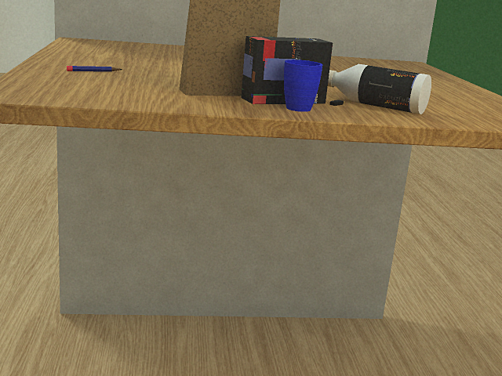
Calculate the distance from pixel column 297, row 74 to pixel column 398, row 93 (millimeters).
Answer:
190mm.
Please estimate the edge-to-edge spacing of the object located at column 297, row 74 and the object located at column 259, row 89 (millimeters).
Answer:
5mm.
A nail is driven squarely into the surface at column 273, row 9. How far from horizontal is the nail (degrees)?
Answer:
0 deg.
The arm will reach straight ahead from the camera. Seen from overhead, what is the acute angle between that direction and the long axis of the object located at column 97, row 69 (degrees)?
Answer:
67 deg.
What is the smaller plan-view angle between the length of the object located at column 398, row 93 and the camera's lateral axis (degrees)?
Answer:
31 deg.
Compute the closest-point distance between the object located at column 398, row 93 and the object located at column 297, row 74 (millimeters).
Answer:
89mm.
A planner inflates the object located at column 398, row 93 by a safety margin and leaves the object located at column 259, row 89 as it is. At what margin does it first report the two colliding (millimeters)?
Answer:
24mm.
